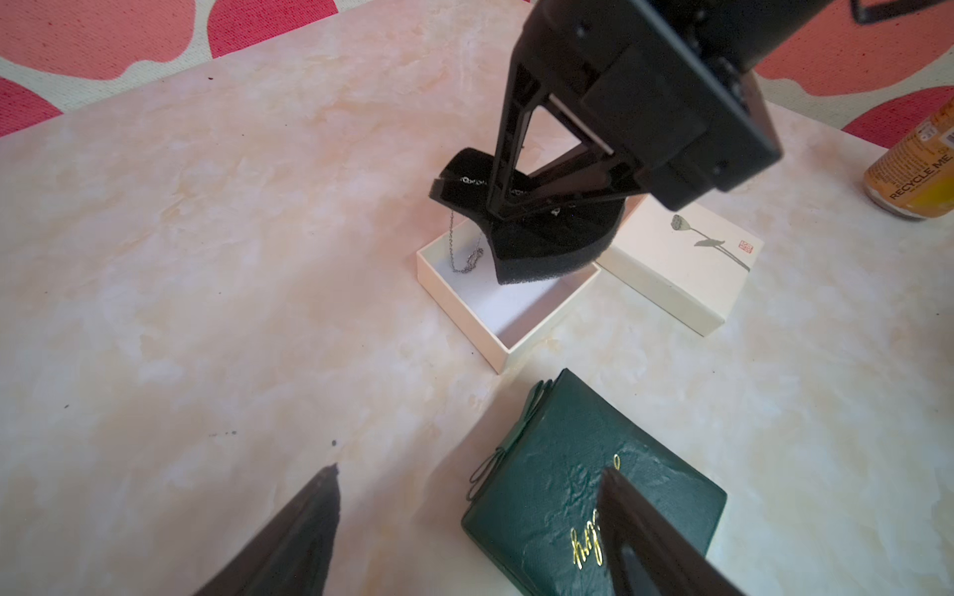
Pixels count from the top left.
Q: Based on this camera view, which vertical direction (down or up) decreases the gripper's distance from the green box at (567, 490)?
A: down
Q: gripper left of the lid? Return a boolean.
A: true
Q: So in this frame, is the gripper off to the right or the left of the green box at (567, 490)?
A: left
